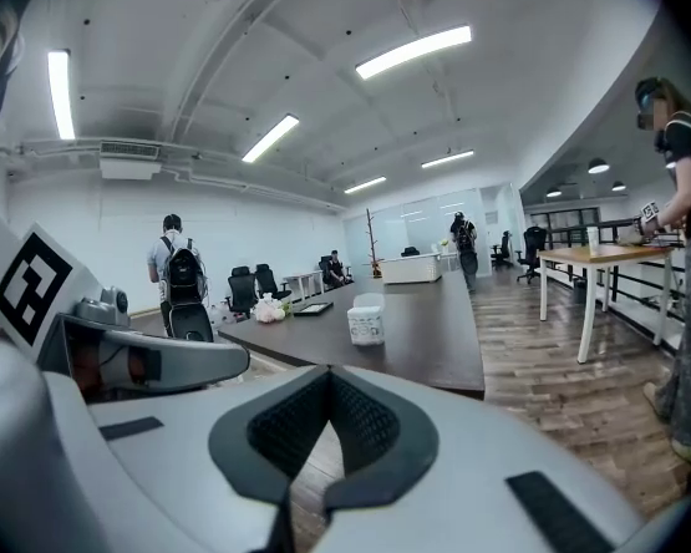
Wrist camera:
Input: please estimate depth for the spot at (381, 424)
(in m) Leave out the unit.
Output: 0.06
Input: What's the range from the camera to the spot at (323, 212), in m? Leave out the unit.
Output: 5.86
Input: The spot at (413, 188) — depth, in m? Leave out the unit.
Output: 5.08
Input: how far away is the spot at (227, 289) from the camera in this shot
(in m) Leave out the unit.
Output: 3.32
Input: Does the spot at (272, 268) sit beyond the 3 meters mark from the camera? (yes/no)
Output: Yes.
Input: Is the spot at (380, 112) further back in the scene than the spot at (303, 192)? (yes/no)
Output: No.
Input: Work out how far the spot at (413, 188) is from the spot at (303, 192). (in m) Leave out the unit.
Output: 3.20
